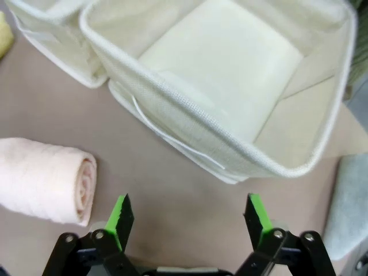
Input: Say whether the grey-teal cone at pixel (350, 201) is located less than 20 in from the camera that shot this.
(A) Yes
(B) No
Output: (A)
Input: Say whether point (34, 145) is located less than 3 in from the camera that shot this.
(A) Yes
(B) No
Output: (B)
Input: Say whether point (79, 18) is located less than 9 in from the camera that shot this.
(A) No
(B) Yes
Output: (B)
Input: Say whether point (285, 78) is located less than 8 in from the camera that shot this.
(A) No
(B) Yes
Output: (A)
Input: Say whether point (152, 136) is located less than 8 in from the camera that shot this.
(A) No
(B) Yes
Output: (A)
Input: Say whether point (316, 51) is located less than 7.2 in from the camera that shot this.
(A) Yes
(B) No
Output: (B)
